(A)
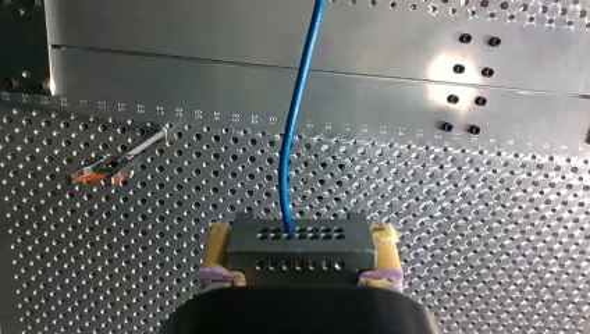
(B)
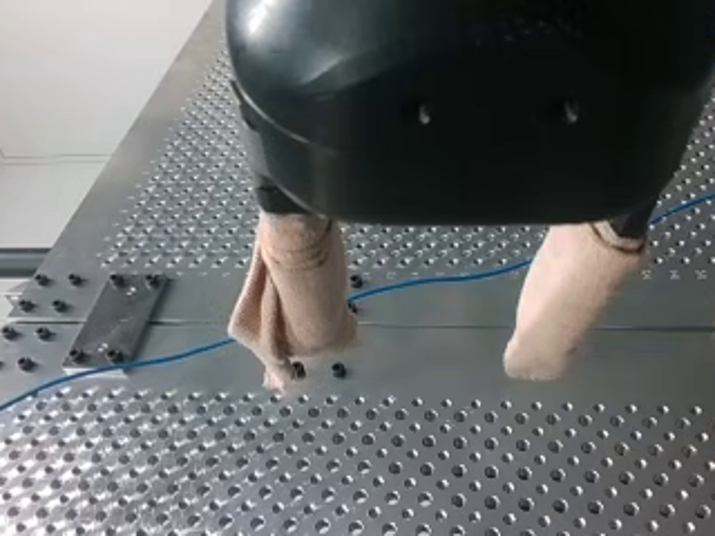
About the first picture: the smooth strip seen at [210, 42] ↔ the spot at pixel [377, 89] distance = 18 cm
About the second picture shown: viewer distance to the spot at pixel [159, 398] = 49 cm
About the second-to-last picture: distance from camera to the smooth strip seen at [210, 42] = 42 cm
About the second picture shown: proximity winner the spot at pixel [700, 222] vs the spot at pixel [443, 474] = The spot at pixel [443, 474]
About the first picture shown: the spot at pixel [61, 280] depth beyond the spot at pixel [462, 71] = 7 cm
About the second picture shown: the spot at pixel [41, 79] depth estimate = 176 cm
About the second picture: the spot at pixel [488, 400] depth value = 45 cm
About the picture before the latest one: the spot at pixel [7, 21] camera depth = 41 cm
